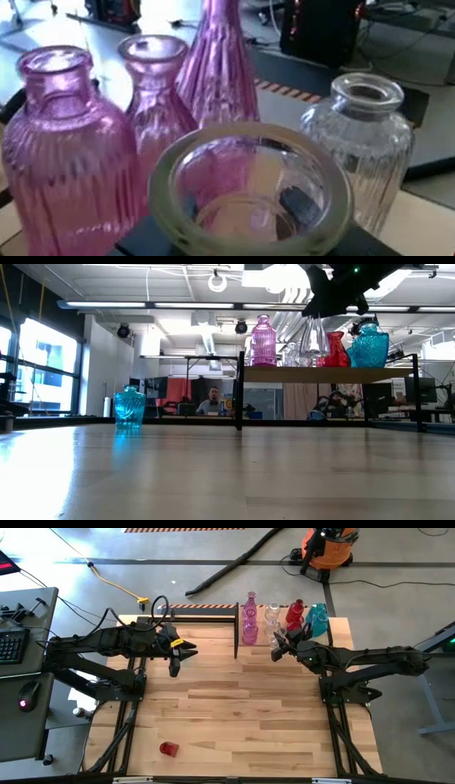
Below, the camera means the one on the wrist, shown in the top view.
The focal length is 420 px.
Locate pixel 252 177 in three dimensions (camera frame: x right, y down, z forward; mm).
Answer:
(5, 11, 95)

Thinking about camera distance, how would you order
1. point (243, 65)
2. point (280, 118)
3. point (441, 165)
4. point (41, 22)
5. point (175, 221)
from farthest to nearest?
point (41, 22) > point (280, 118) > point (441, 165) > point (243, 65) > point (175, 221)

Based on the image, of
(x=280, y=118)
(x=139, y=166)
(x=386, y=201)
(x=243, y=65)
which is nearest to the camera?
(x=139, y=166)

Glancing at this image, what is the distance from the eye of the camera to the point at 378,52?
120.71 inches

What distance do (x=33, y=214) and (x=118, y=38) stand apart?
3.088m

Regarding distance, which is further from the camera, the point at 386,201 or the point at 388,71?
the point at 388,71

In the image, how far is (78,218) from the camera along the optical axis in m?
0.177

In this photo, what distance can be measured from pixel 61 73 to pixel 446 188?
77.96 inches

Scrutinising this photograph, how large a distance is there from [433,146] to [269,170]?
227.5 centimetres

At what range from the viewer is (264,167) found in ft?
0.306

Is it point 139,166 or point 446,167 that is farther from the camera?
point 446,167

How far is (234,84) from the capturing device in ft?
0.899

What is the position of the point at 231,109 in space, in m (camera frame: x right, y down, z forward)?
(0.002, -0.012, 0.276)

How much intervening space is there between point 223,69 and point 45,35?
322.2cm

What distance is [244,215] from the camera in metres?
0.097

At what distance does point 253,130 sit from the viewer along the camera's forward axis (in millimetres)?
91

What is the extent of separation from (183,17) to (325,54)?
1.316m

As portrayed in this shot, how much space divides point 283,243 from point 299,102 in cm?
236.9

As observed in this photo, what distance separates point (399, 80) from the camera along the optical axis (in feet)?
8.901

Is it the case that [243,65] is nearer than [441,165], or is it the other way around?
[243,65]

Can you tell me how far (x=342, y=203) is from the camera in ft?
0.257

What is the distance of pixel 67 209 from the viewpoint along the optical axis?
0.174 m

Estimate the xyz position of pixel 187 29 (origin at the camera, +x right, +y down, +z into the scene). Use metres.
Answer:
(-0.331, -0.789, 3.334)
